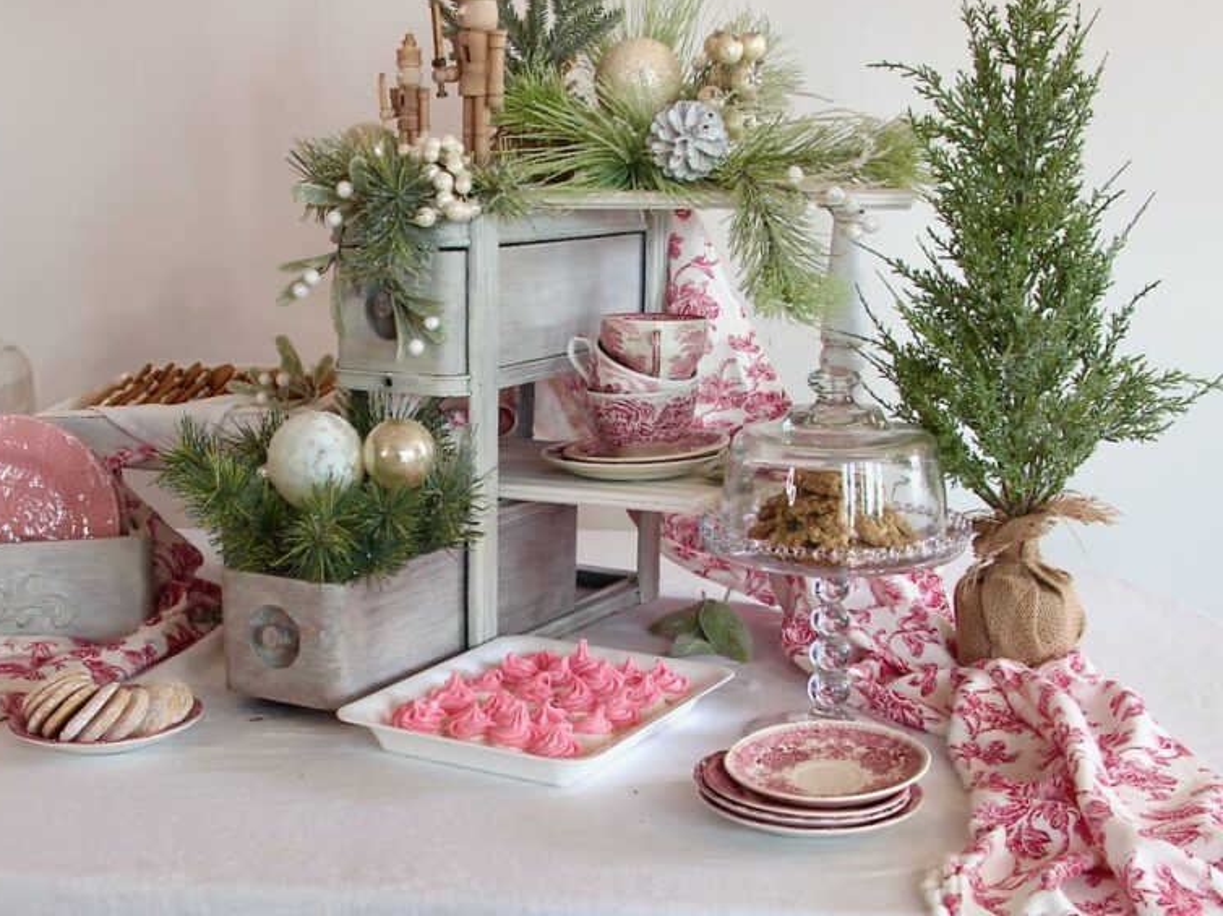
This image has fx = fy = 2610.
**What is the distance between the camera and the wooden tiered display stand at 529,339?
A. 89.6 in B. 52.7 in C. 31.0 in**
A.

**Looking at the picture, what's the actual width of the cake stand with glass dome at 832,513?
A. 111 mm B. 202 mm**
B.

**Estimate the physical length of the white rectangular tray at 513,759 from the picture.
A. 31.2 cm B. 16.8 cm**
A.

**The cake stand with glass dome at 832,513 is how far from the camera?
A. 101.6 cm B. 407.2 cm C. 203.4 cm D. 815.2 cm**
C.

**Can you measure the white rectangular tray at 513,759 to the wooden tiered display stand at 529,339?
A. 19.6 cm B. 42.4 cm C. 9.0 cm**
B.

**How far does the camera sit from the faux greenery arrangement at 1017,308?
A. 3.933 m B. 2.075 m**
B.

